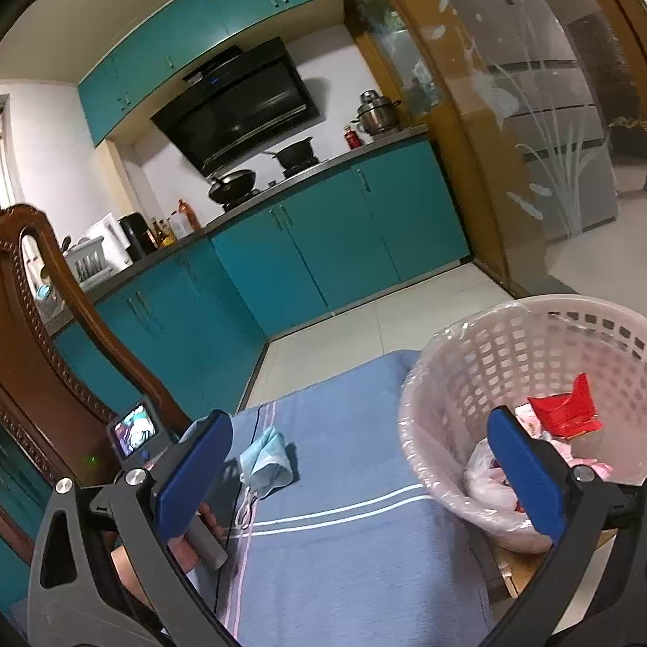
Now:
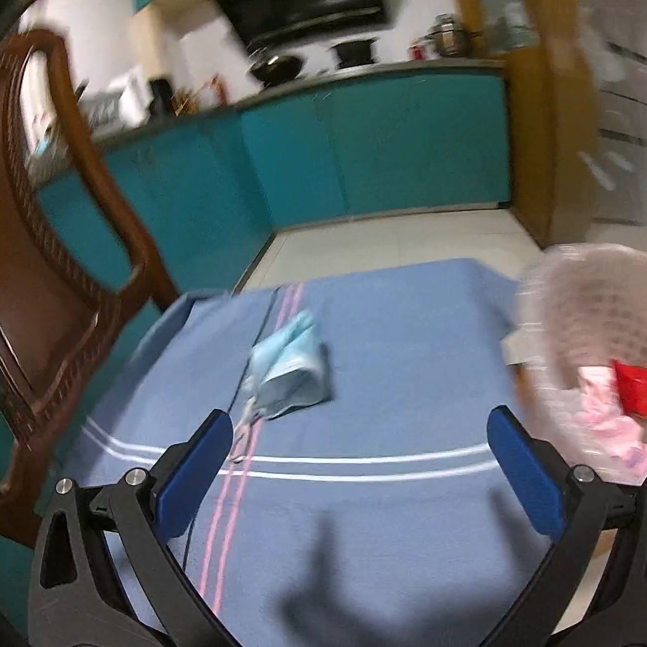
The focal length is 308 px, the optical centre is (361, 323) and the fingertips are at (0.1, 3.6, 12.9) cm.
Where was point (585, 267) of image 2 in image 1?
[473, 335]
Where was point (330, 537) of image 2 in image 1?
[306, 563]
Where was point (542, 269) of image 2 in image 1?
[426, 357]
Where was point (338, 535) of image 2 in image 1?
[311, 561]
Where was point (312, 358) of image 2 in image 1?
[277, 456]
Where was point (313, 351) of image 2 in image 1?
[278, 451]
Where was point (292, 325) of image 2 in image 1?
[264, 436]
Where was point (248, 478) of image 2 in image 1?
[252, 537]
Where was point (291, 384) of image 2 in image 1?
[272, 474]
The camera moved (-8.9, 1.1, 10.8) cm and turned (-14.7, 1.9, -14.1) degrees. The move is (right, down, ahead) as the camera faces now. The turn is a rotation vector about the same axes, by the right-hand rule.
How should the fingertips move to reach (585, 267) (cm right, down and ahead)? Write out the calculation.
Same point in image 1: (473, 335)
Lens distortion: too large to triangulate
Depth by eye ≈ 23.0 cm
Right of the camera ≈ 21.1 cm
Down from the camera ≈ -5.3 cm
Offset = (right, down, depth) − fingertips = (21.1, -5.3, 23.0) − (0.1, 3.6, 12.9) = (21.0, -8.9, 10.1) cm
Is that point where the fingertips would close? no
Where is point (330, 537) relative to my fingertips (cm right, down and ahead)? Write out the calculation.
Same point in image 1: (306, 563)
Lens distortion: too large to triangulate
Depth by eye ≈ 15.3 cm
Right of the camera ≈ -1.9 cm
Down from the camera ≈ 12.9 cm
Offset = (right, down, depth) − fingertips = (-1.9, 12.9, 15.3) − (0.1, 3.6, 12.9) = (-2.0, 9.3, 2.4) cm
Is that point where the fingertips would close? no
